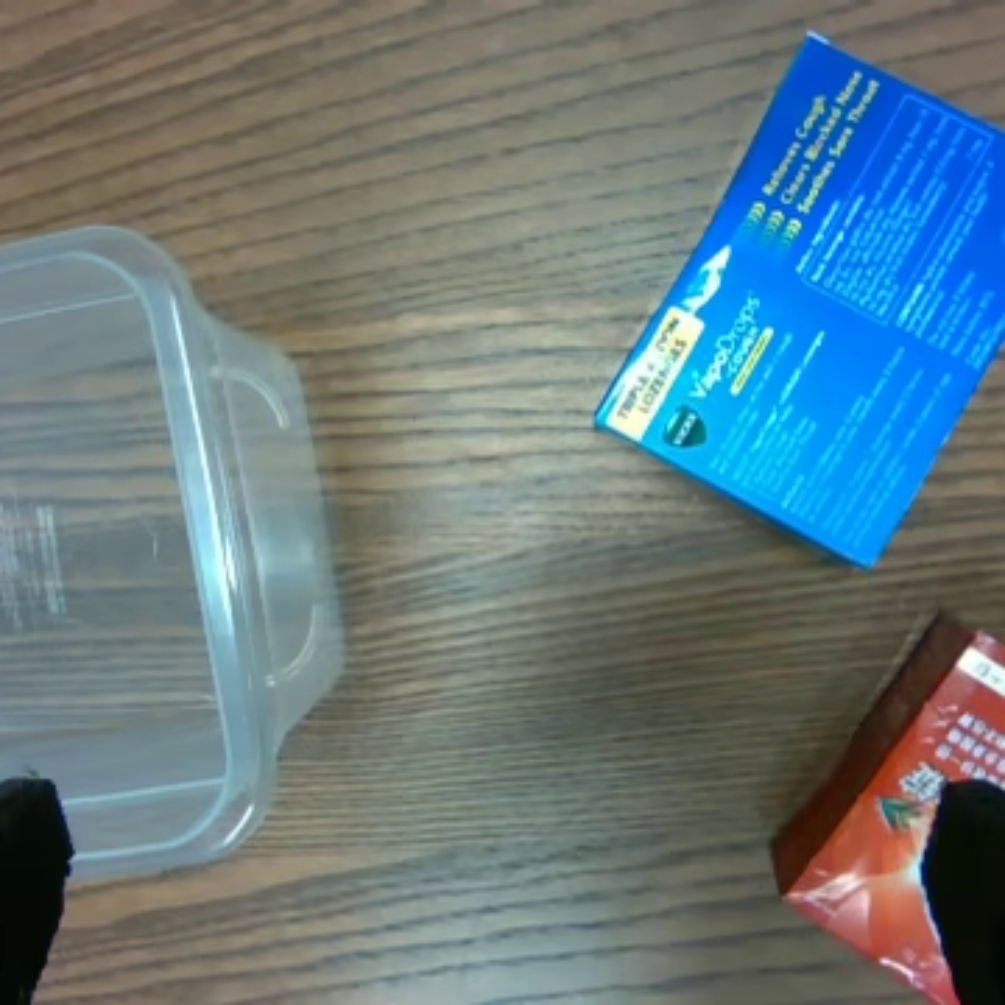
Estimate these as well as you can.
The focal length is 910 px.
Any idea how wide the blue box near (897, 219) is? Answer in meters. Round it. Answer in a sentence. The true width of the blue box near (897, 219) is 0.08 meters.
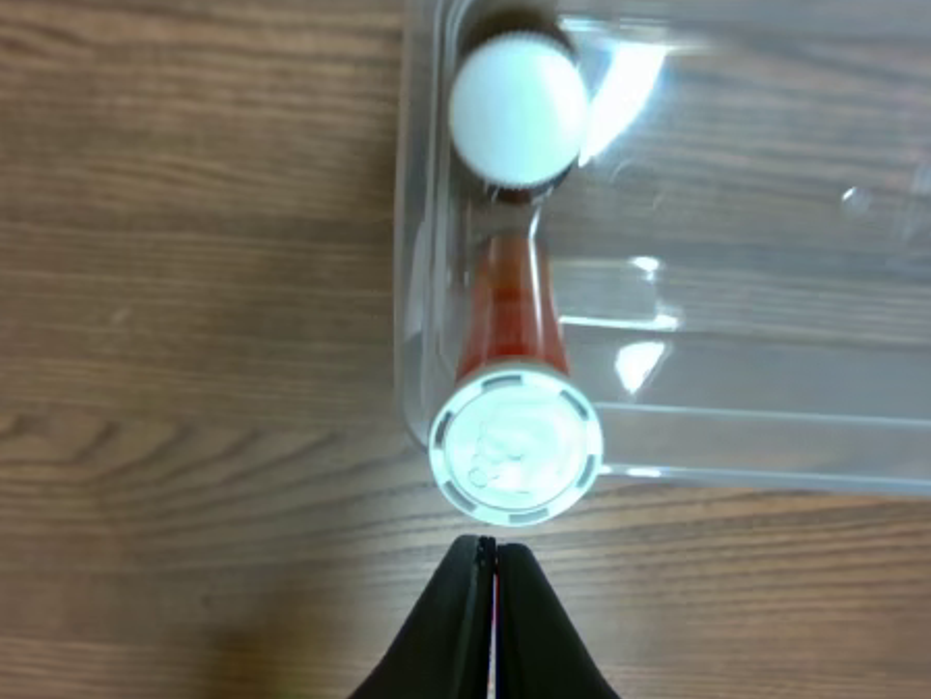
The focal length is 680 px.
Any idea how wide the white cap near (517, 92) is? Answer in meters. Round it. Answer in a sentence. The true width of the white cap near (517, 92) is 0.03 meters.
